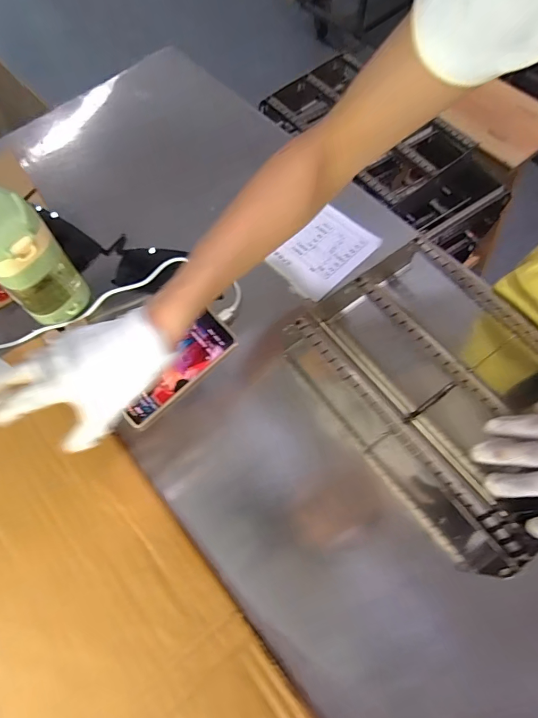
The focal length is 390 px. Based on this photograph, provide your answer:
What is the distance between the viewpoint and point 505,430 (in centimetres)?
33.5

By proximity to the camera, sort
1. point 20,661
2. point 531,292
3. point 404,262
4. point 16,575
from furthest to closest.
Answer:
point 404,262 → point 531,292 → point 16,575 → point 20,661

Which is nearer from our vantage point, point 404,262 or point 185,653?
point 185,653

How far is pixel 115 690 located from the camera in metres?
0.313

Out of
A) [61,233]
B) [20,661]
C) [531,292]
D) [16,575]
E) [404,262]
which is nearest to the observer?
[20,661]

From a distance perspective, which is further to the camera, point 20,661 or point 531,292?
point 531,292

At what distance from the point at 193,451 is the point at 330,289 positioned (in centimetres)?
29.6

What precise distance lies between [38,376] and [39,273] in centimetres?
16.4

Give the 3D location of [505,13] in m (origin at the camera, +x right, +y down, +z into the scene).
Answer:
(0.118, -0.171, 0.227)

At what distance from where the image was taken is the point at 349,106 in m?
0.328

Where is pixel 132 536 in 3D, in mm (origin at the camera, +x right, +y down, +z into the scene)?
(-147, 190, 383)

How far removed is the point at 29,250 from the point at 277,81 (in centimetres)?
261.1

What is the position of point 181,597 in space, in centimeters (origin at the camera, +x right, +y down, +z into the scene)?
(-8.8, 23.9, 35.5)

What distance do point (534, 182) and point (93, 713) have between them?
6.906ft

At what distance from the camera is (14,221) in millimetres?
382

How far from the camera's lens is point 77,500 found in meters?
0.388

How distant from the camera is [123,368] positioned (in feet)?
1.011

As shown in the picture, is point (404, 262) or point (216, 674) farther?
point (404, 262)

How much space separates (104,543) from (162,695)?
0.490 ft

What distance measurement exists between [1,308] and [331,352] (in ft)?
1.444

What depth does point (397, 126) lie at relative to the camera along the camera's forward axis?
1.068 ft

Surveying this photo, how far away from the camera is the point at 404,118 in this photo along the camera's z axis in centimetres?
31.8

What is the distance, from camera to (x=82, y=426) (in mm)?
310
